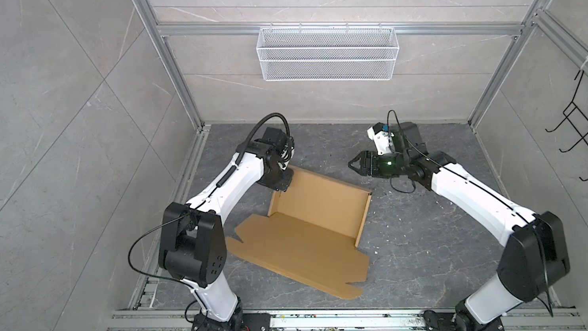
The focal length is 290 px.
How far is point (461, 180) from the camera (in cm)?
55.8
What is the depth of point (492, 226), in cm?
49.9
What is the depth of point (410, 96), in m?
1.18
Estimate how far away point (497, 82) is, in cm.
108.6
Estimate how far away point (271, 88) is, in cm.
114.2
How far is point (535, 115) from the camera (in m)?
0.94
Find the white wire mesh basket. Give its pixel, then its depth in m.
(284, 53), 0.919 m
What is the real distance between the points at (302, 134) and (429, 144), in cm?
52.0
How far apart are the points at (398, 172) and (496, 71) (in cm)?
68.1
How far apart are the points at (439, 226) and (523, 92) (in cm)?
54.4
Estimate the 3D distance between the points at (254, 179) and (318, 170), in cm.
49.0
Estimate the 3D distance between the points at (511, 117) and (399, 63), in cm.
44.9
